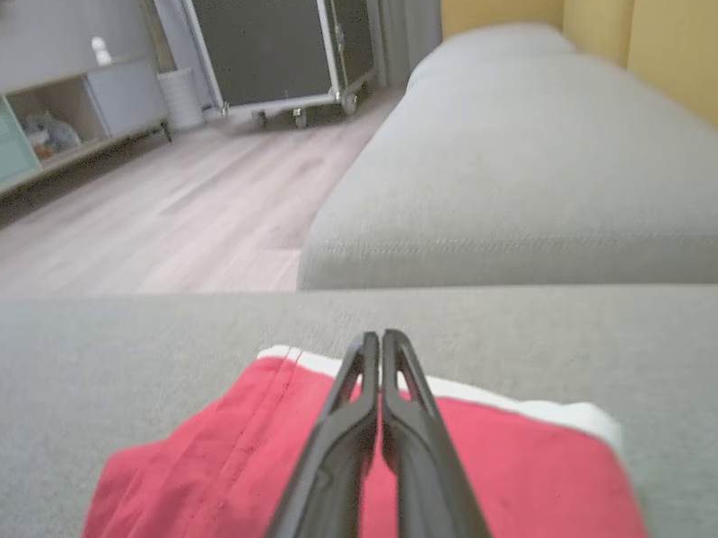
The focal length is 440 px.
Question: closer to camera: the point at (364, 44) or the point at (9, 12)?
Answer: the point at (9, 12)

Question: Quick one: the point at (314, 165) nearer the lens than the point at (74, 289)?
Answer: no

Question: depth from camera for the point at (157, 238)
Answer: around 1.54 m

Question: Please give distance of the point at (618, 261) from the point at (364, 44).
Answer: around 2.91 m

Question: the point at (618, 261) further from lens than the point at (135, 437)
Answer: yes

